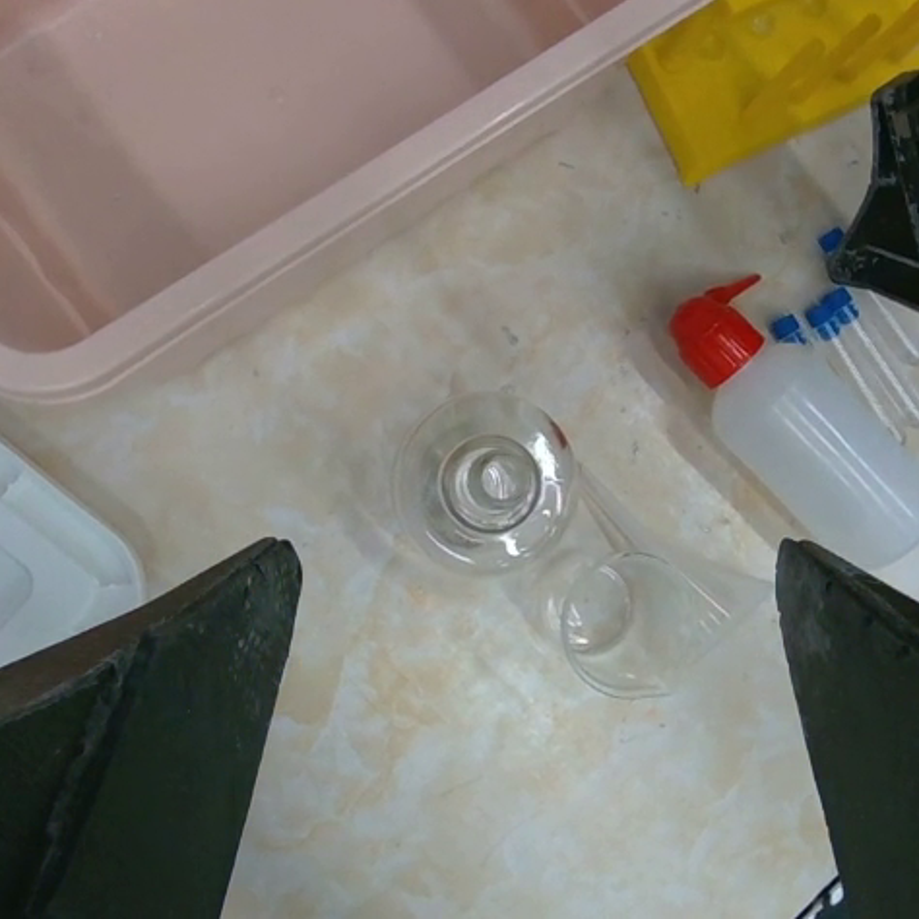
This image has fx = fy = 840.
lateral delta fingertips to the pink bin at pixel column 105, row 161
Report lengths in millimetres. 191 to the left
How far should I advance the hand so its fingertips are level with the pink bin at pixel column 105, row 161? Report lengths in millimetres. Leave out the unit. 257
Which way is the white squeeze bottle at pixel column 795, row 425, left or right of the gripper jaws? right
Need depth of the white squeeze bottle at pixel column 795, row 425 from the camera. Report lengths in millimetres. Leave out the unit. 374
